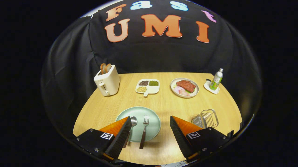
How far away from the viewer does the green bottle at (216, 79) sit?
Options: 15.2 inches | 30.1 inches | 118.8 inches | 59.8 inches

15.2 inches

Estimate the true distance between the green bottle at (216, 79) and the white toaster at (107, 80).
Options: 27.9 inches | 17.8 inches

27.9 inches

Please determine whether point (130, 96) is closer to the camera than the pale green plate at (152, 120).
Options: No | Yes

No

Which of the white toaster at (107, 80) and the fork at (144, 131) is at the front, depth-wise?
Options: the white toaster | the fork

the fork

